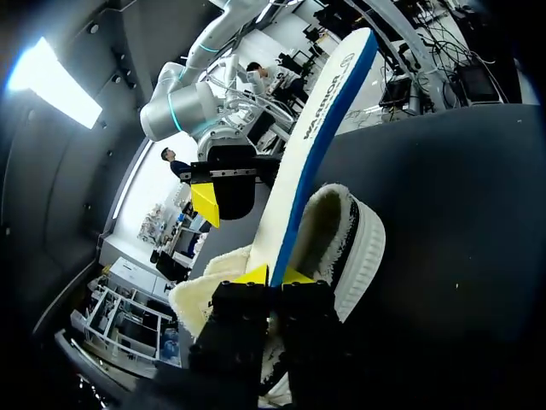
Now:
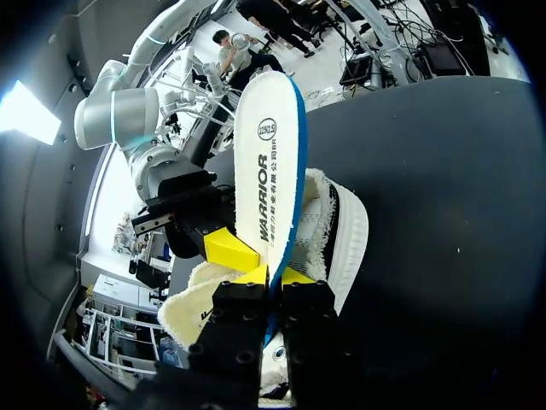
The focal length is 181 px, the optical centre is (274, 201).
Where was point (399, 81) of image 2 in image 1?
[437, 106]
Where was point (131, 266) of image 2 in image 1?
[153, 255]
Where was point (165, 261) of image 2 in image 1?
[188, 257]
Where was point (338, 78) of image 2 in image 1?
[378, 99]
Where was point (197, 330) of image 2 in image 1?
[202, 315]
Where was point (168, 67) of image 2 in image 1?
[212, 72]
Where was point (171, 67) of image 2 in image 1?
[216, 72]
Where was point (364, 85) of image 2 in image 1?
[402, 109]
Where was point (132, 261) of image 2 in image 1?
[155, 251]
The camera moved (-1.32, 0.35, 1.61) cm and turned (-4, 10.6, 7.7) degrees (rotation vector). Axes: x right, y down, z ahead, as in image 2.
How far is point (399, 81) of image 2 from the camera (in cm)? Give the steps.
In image 1: (437, 106)
Lens distortion: too large to triangulate
Estimated depth ≈ 67.9 cm
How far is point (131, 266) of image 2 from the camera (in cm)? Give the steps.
In image 1: (153, 255)
Lens distortion: too large to triangulate
Estimated depth ≈ 243.5 cm
